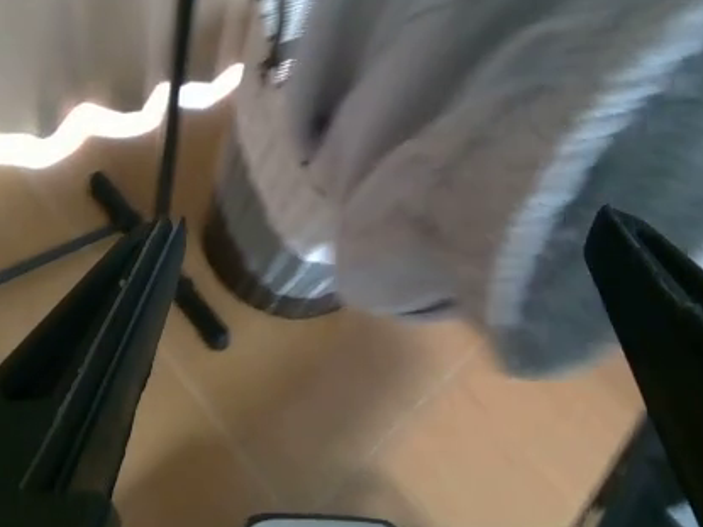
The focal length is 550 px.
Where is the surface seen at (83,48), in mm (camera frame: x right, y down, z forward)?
(-441, -356, 893)

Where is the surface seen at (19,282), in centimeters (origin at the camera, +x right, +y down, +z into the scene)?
(-50.0, 2.8, 82.0)

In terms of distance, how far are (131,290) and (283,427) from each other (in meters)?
0.77

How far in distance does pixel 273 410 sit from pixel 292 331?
0.14 meters

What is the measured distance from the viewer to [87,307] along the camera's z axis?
13.7 centimetres

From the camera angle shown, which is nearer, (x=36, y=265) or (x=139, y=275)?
(x=139, y=275)

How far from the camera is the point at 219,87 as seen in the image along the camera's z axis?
1.12m

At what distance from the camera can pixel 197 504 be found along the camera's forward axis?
0.77 metres

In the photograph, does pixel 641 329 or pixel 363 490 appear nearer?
pixel 641 329

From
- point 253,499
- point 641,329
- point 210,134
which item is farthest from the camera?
point 210,134

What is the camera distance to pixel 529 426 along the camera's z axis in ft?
3.43

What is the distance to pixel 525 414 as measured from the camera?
105.8 centimetres

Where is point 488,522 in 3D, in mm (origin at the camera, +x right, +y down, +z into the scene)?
(228, 430, 918)

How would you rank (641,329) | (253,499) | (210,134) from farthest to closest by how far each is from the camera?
(210,134) > (253,499) > (641,329)

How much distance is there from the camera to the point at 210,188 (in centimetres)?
100.4

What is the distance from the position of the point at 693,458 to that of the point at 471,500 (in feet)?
2.89

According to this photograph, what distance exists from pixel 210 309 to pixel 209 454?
0.753ft

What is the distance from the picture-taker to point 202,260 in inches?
38.02

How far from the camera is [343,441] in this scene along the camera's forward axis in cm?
89.7

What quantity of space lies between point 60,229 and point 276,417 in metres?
0.46

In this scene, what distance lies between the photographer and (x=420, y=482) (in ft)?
2.99

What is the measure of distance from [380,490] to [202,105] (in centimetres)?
79.3

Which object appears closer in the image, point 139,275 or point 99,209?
point 139,275
